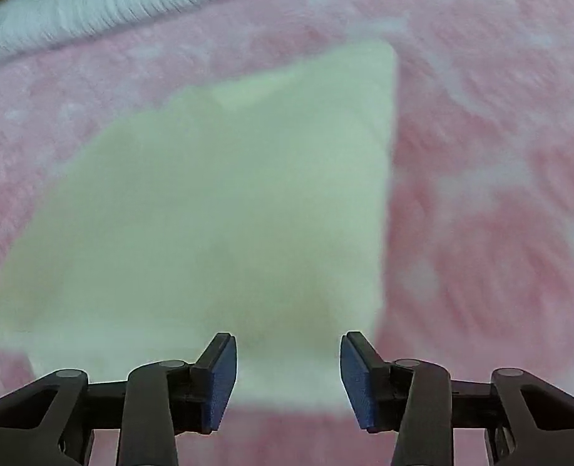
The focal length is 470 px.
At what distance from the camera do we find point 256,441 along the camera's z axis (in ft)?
0.71

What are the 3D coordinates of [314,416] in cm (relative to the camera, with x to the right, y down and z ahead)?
(1.4, 9.0, 21.8)

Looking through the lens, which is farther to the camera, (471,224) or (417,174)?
(417,174)

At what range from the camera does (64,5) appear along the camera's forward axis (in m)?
0.79

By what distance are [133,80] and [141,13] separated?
243mm

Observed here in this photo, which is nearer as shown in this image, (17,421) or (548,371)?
(17,421)

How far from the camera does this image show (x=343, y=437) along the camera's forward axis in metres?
0.21

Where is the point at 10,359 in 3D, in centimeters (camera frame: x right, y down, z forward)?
(-21.5, 9.9, 30.8)

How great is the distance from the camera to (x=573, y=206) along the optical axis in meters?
0.26

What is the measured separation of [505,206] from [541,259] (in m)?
0.05

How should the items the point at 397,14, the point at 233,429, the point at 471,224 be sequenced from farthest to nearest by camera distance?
the point at 397,14 → the point at 471,224 → the point at 233,429

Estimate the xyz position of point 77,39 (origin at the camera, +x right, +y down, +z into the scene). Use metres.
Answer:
(-0.432, -0.400, 0.838)

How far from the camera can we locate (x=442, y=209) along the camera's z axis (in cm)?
29.1

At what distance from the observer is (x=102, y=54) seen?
75.1 cm

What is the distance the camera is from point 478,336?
22.1 centimetres

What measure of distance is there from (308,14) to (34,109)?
1.576 ft

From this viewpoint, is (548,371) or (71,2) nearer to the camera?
(548,371)

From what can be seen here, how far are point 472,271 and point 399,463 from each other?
0.21 metres

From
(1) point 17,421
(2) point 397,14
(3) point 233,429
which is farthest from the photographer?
(2) point 397,14

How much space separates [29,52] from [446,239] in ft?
3.42

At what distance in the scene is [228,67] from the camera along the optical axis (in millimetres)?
538

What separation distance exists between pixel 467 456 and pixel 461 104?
294mm

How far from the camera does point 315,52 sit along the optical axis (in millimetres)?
502
